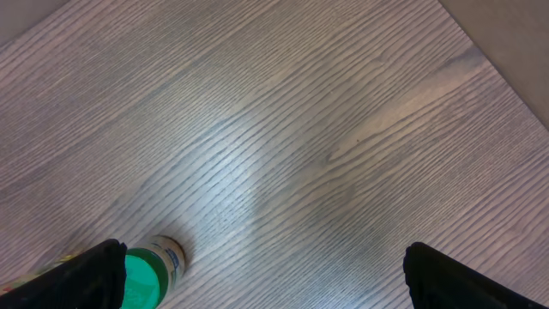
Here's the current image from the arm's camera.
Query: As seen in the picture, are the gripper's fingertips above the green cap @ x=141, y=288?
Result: Yes.
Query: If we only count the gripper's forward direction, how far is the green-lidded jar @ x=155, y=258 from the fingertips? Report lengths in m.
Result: 0.135m from the fingertips.
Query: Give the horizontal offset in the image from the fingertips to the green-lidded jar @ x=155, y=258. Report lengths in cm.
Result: For the green-lidded jar @ x=155, y=258: 11.7cm to the left.
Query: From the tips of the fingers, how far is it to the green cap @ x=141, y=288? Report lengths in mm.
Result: Around 228mm to the green cap @ x=141, y=288.
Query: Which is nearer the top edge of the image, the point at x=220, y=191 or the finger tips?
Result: The point at x=220, y=191 is closer to the top edge than the finger tips.
